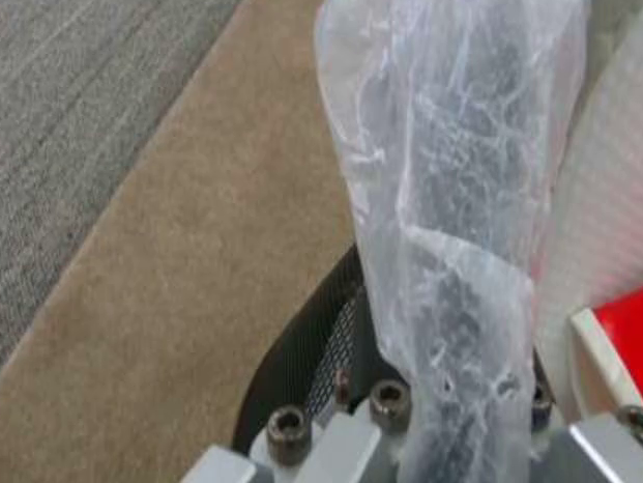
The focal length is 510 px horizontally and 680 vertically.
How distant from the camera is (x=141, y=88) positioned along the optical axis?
63.1cm

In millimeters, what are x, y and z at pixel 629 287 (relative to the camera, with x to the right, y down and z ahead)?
(88, 10, 135)

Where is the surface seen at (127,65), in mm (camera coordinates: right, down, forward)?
(-233, -160, 652)

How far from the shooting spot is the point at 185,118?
0.612 m

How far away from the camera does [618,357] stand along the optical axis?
4.85 inches

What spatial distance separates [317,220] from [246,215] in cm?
7.4

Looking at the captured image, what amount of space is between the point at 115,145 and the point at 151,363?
0.730 ft

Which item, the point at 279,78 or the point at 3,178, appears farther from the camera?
the point at 279,78

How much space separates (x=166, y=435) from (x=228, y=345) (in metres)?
0.078

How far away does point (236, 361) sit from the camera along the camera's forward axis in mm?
444

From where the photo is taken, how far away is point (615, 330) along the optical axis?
12.7 cm

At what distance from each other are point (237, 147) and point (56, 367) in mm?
260

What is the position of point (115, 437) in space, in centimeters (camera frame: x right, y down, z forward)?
(-15.6, 11.3, 39.7)

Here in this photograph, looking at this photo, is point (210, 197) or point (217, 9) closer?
point (210, 197)

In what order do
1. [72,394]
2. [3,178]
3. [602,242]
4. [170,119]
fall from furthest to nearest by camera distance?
[170,119]
[3,178]
[72,394]
[602,242]

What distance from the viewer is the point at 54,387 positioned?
0.414 meters

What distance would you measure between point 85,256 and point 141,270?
5.0 centimetres

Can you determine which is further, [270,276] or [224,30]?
[224,30]

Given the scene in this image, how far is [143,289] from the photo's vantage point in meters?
0.473

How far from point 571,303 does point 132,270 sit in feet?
1.400

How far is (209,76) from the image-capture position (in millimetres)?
664

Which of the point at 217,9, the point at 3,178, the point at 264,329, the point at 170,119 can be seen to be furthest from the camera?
the point at 217,9

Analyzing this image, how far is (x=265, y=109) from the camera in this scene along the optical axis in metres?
0.641
